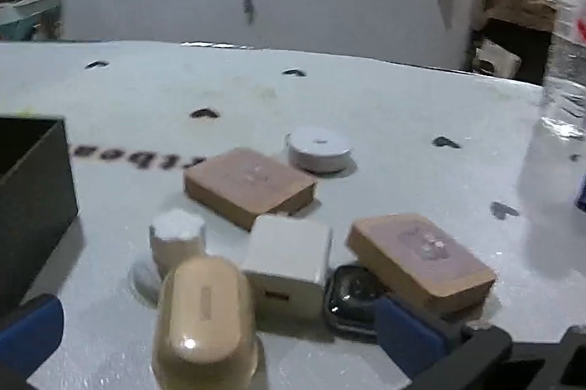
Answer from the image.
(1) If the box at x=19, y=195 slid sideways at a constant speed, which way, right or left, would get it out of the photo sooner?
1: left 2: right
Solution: 1: left
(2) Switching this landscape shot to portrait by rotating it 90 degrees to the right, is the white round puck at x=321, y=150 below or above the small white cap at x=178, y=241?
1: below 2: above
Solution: 1: below
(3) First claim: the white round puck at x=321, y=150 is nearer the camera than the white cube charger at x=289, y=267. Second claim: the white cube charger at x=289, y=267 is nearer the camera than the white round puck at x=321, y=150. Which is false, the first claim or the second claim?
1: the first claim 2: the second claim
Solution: 1: the first claim
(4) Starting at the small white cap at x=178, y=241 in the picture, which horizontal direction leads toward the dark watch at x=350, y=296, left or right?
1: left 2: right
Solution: 2: right
